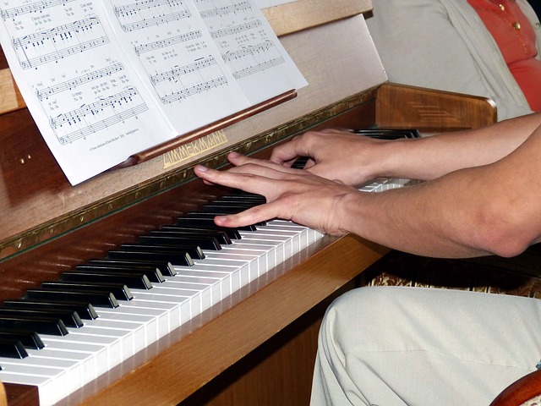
the depth at the gold nameplate on piano in feet? Reply in plain English.

Somewhere near 4.8 feet.

Depth reading at the black piano key at <90, 288> in feet? Reply in plain English.

About 4.0 feet.

Compare the depth of the spot at <26, 32> and the spot at <260, 5>; which is closer to the camera? Reply in plain English.

Closer: the spot at <26, 32>

From the camera's point of view, is the white piano key at <208, 273> more than 3.1 feet away?

Yes.

At what distance from the camera does the spot at <198, 247> appear in feet? Reply in plain English.

Roughly 4.3 feet from the viewpoint.

